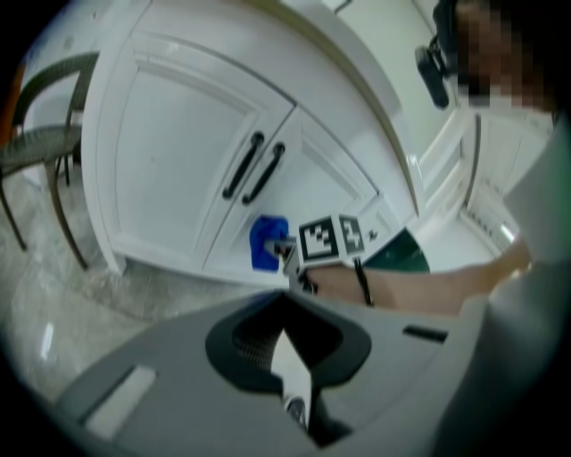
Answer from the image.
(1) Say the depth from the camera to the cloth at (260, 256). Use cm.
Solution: The distance from the camera to the cloth at (260, 256) is 30.4 centimetres.
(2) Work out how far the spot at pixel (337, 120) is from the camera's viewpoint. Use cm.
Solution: From where the picture was taken, the spot at pixel (337, 120) is about 18.2 centimetres away.
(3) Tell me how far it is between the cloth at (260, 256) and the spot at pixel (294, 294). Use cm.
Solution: Straight-line distance, the cloth at (260, 256) to the spot at pixel (294, 294): 21.7 centimetres.
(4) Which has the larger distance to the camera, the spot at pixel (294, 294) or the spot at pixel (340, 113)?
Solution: As for the spot at pixel (294, 294) and the spot at pixel (340, 113), the farther away is the spot at pixel (340, 113).
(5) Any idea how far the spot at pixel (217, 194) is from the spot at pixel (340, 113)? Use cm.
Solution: A straight line from the spot at pixel (217, 194) to the spot at pixel (340, 113) would be 25.5 centimetres long.
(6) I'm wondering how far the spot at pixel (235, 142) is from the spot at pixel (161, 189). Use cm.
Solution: distance from the spot at pixel (161, 189) to the spot at pixel (235, 142) is roughly 15.9 centimetres
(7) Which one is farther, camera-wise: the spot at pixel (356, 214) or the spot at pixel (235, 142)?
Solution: Depth comparison of the spot at pixel (356, 214) and the spot at pixel (235, 142): the farther is the spot at pixel (356, 214).
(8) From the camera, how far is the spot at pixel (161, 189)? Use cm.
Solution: The spot at pixel (161, 189) sits 18.8 centimetres from the camera.
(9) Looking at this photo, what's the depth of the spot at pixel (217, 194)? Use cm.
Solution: Relative to the camera, the spot at pixel (217, 194) sits at a depth of 22.6 centimetres.
